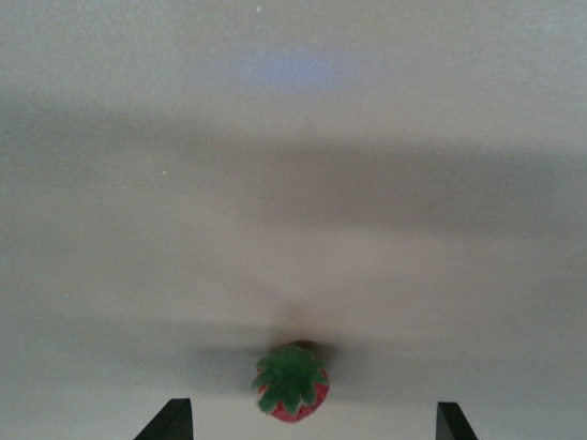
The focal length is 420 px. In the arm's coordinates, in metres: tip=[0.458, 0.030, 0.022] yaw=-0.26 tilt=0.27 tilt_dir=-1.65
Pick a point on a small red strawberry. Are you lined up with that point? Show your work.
Small red strawberry: at (291, 382)
Where the gripper would land: (318, 400)
Gap right in the picture ≈ -0.011 m
Gap up in the picture ≈ 0.009 m
Picture right, in the arm's axes = (cos(yaw), sin(yaw)) = (cos(-0.26), sin(-0.26)) = (0.966, -0.257)
Picture up, in the arm's axes = (-sin(yaw), cos(yaw)) = (0.257, 0.966)
Move = gap right * picture right + gap up * picture up = -0.011 * (0.966, -0.257) + 0.009 * (0.257, 0.966) = (-0.008, 0.012) m
Goal = tip + move = (0.458, 0.030) + (-0.008, 0.012) = (0.450, 0.042) m
Distance to move = sqrt((-0.008)^2 + 0.012^2) = 0.014 m
Lined up (within 0.02 m)? 0.014 < 0.02, so yes
